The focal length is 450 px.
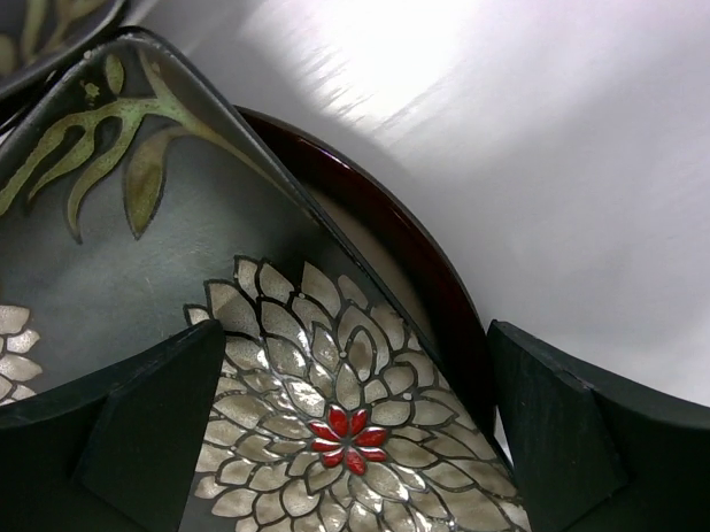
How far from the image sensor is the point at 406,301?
0.443 feet

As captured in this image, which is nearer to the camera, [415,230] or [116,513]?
[116,513]

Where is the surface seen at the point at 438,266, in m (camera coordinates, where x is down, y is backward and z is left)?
(0.000, -0.131, -0.024)

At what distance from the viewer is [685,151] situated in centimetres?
12.1

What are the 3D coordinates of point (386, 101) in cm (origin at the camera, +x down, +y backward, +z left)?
(-4.8, -13.2, -0.9)

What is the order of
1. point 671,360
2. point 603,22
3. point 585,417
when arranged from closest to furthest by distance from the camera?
point 585,417
point 603,22
point 671,360

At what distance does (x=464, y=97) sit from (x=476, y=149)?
15 millimetres

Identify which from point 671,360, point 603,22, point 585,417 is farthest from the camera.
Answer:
point 671,360

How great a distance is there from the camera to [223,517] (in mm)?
149

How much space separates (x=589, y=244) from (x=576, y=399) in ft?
0.213

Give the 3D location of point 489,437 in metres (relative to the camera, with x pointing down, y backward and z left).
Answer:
(0.050, -0.131, -0.039)

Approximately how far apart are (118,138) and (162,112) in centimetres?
1.5

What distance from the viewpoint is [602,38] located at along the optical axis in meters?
0.116

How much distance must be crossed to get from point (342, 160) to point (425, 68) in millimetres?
35

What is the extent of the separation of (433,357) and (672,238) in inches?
3.05

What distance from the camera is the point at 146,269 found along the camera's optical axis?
0.136 metres

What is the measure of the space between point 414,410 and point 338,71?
10.2 cm

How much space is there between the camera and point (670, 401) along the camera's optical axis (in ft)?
0.263

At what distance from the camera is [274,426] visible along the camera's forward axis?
0.467 feet

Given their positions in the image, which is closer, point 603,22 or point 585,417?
point 585,417

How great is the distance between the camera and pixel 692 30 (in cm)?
11.2

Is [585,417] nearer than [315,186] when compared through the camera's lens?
Yes

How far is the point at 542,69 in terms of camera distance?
0.398ft
